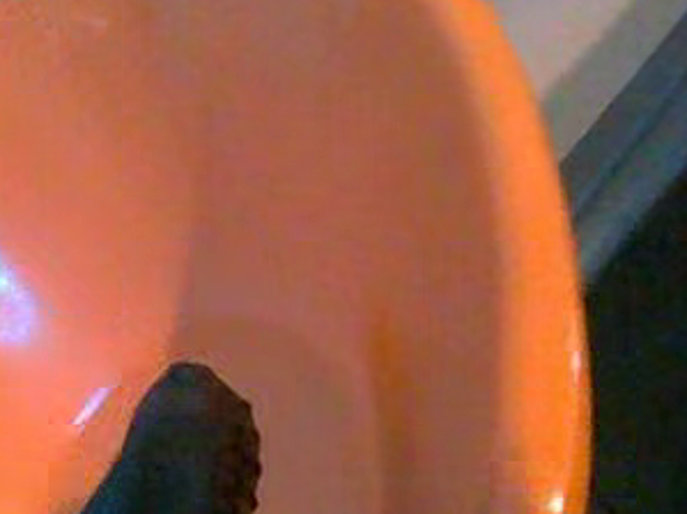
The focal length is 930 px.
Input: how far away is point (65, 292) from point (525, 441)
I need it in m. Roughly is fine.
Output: Best guess: 0.14 metres.
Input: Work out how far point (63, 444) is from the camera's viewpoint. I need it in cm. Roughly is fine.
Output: Maybe 18 centimetres.
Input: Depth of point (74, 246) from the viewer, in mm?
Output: Close to 183 millimetres.
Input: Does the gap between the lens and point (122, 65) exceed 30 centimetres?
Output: No.
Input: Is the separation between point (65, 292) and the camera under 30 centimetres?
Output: Yes.
